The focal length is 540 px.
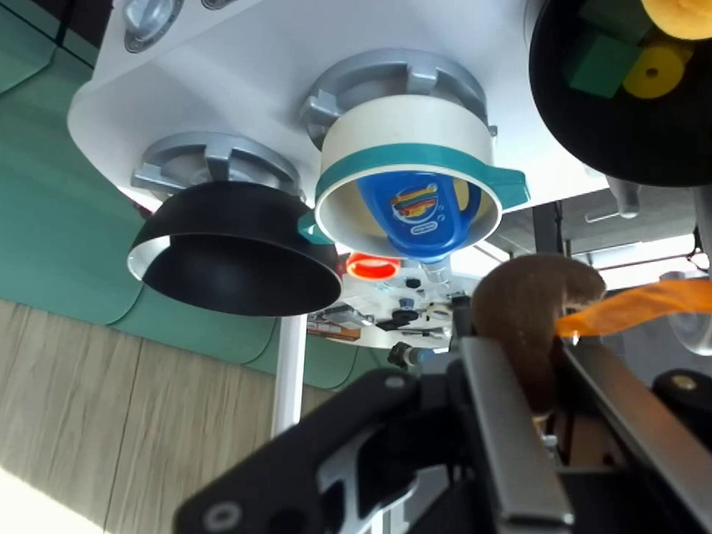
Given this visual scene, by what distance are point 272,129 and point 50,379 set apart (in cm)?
209.7

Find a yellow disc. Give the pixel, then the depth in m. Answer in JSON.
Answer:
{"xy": [654, 72], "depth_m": 0.319}

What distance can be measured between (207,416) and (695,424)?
9.311ft

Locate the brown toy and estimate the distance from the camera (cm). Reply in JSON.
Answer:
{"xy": [530, 304], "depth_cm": 13.5}

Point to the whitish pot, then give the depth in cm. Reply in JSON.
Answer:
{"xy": [408, 130], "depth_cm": 31.3}

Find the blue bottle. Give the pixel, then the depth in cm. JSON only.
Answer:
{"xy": [423, 211], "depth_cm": 34.2}

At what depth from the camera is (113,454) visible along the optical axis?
230.3 centimetres

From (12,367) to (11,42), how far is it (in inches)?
45.04

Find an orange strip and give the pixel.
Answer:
(656, 305)

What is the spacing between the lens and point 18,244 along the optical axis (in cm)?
190.4

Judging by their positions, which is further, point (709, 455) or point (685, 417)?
point (685, 417)

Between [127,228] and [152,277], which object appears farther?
[127,228]

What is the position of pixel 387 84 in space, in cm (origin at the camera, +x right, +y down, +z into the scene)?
(2.0, -11.5, 34.3)

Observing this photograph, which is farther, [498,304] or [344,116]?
[344,116]

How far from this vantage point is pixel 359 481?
0.11 m

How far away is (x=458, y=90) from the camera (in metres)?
0.35

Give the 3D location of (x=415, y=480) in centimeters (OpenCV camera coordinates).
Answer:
(1.4, 5.0, 12.8)

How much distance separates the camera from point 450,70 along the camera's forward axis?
337mm

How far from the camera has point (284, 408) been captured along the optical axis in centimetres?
54.8

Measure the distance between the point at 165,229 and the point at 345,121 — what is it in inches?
5.89

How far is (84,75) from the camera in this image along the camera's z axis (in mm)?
1595

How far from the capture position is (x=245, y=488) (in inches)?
3.33
